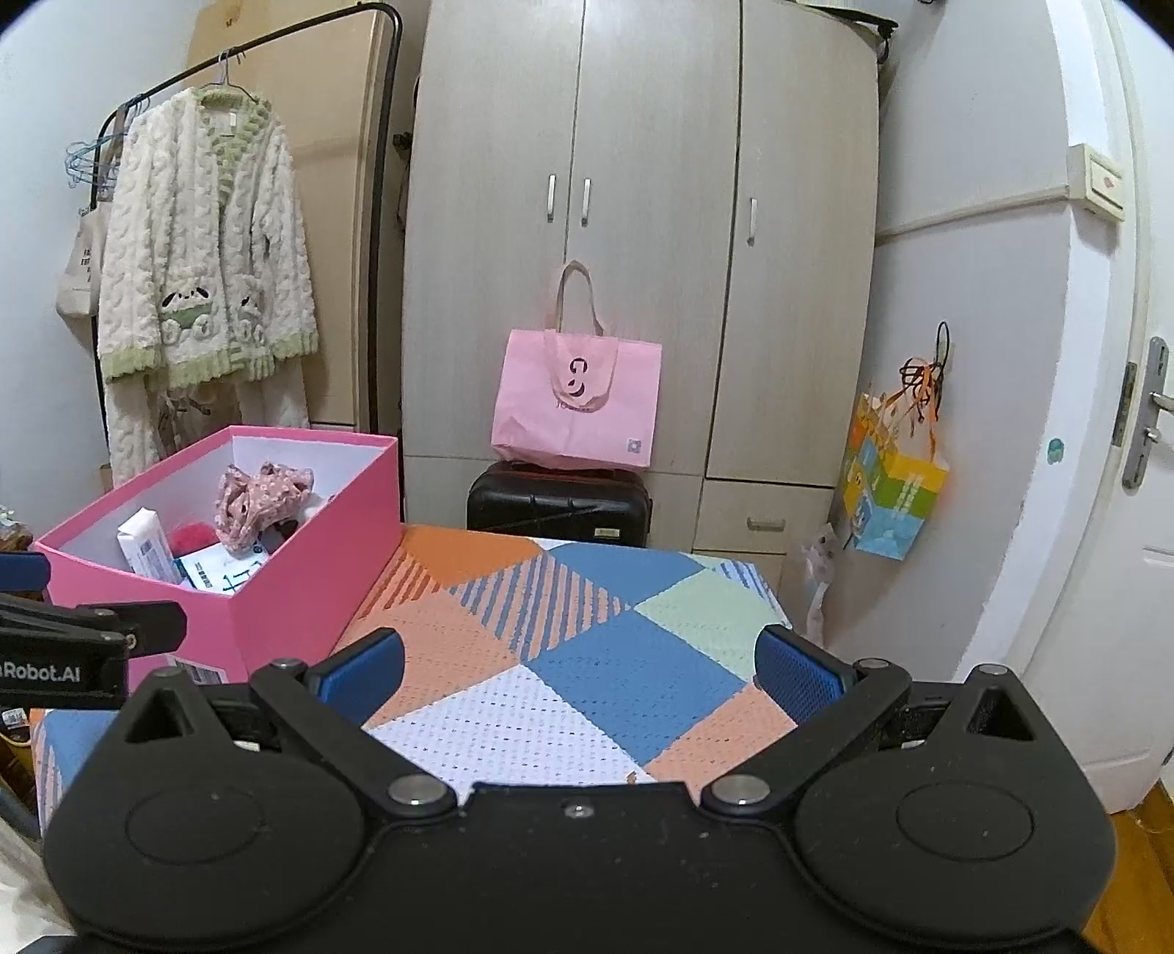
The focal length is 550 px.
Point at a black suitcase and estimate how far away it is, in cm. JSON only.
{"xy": [511, 498], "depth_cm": 105.5}
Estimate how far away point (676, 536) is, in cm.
132.3
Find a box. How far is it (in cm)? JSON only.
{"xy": [295, 607], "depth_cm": 31.3}
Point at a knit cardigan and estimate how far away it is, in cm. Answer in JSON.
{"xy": [205, 269], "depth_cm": 83.2}
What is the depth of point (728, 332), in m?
1.128
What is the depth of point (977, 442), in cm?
69.1
